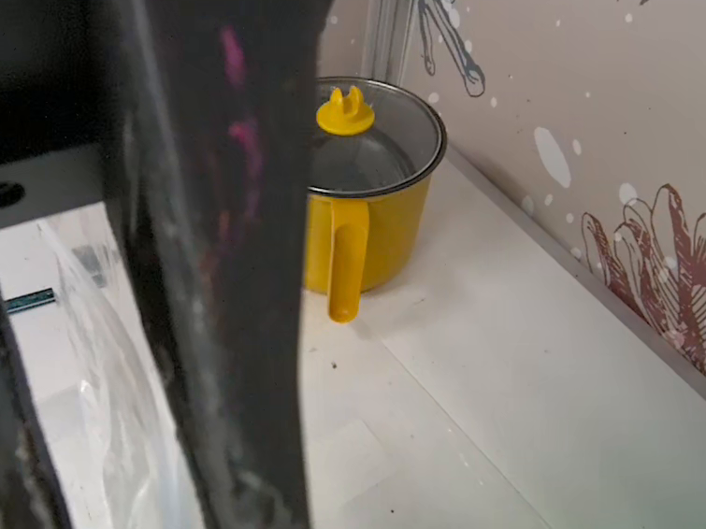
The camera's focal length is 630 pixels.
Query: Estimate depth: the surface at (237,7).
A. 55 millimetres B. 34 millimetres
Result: A
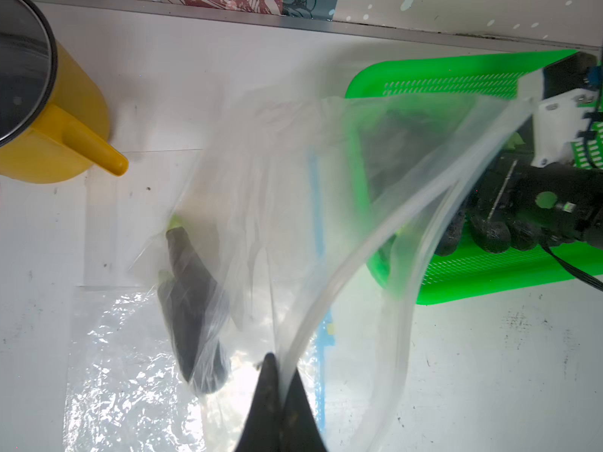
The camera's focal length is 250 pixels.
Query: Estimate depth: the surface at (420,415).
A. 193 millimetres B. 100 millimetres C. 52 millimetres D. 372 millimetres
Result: D
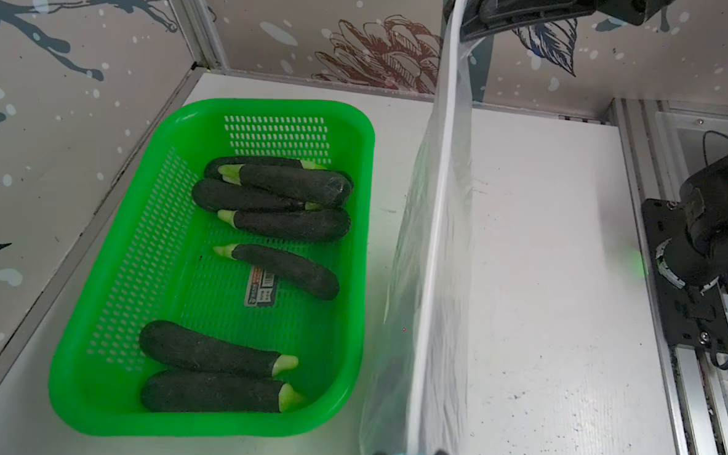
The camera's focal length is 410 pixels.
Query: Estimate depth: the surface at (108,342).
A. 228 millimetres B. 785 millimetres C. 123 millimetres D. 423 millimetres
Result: D
